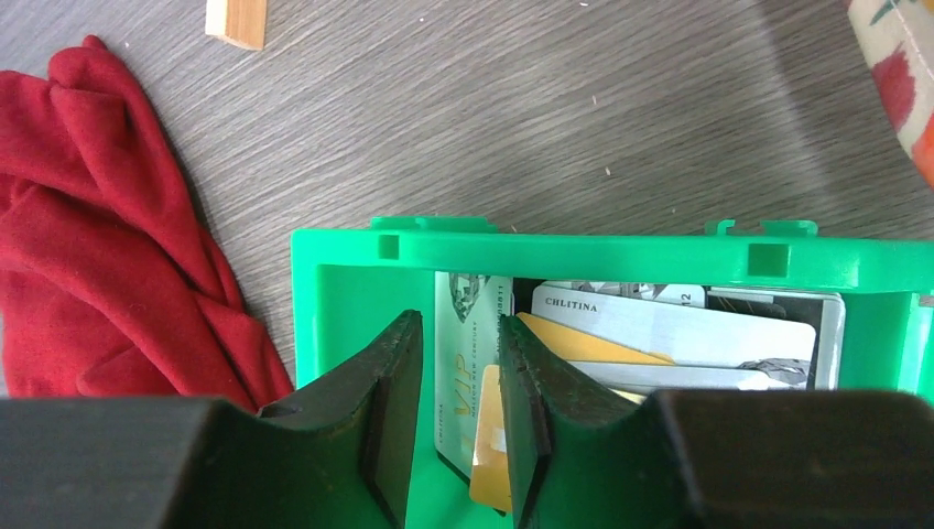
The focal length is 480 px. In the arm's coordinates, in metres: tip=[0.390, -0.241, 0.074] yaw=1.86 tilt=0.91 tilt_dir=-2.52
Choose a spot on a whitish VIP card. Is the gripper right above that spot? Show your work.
Whitish VIP card: pixel (708, 338)
Where the gripper would land: (487, 314)
Error right in the picture: about 0.073 m
Error up in the picture: about -0.005 m
Picture right, in the arm's axes = (cos(yaw), sin(yaw)) = (cos(1.86), sin(1.86)) = (-0.285, 0.958)
Picture up, in the arm's axes = (-sin(yaw), cos(yaw)) = (-0.958, -0.285)
Move = error right * picture right + error up * picture up = 0.073 * (-0.285, 0.958) + (-0.005) * (-0.958, -0.285) = (-0.016, 0.071) m
New position = tip + move = (0.390, -0.241) + (-0.016, 0.071) = (0.374, -0.170) m
Length of the move = sqrt((-0.016)^2 + 0.071^2) = 0.073 m
Lined up (within 0.02 m)? 0.073 >= 0.02, so no
